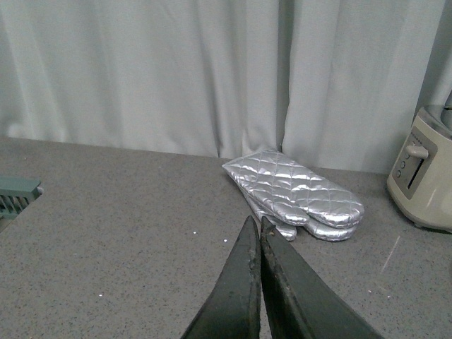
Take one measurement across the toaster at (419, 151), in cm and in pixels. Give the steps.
Actual span ≈ 20.8 cm
Edge pixels: (419, 109), (419, 226)
Span in the image = 226 − 109 = 117 px
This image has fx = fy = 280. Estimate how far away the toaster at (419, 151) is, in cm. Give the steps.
Distance = focal length × actual span / span in the image = 280 × 20.8 / 117 = 49.8 cm
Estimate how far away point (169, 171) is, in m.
0.64
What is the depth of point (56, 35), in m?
0.58
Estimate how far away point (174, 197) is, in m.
0.56
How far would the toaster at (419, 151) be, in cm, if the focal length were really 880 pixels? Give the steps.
Distance = focal length × actual span / span in the image = 880 × 20.8 / 117 = 156.4 cm
